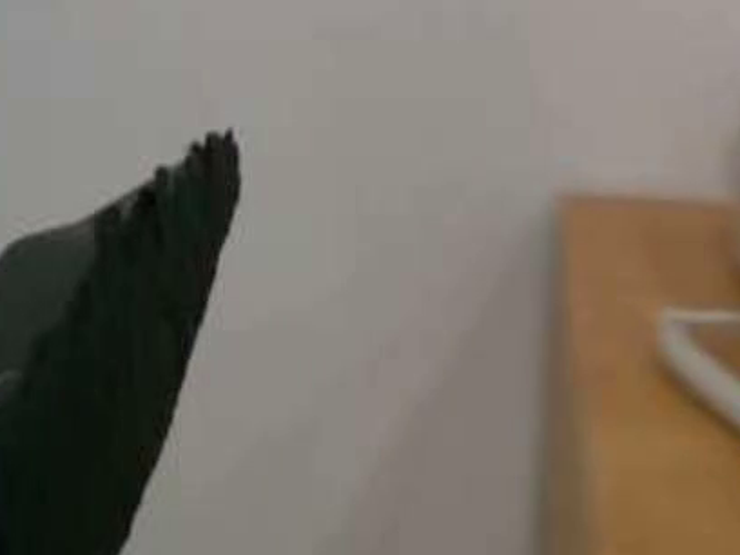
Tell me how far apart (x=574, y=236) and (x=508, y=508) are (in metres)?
0.20

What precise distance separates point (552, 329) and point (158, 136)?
28.8 centimetres

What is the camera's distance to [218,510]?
70.4 cm

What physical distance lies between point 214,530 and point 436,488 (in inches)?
6.62

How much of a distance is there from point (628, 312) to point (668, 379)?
2.33 inches

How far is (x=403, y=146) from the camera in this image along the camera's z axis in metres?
0.61

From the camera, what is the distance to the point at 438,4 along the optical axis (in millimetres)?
577

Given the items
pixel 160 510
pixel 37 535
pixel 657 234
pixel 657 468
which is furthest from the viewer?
pixel 160 510

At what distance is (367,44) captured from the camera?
1.939ft

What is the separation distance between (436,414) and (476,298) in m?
0.07

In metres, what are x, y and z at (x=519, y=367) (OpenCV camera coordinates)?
(0.109, 0.049, 0.640)

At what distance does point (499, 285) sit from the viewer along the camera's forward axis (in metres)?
0.62

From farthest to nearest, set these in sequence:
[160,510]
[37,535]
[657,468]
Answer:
[160,510]
[657,468]
[37,535]

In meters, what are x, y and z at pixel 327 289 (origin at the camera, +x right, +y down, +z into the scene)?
(-0.027, 0.005, 0.643)

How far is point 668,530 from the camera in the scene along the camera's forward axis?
0.33m

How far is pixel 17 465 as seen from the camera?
0.282ft

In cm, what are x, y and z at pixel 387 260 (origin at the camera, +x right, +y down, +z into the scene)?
(1.4, -1.0, 63.1)

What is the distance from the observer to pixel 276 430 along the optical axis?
2.229ft

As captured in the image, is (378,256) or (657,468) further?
(378,256)

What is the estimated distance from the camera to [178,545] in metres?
0.72

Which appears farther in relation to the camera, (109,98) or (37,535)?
(109,98)

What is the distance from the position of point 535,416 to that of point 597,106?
0.590ft
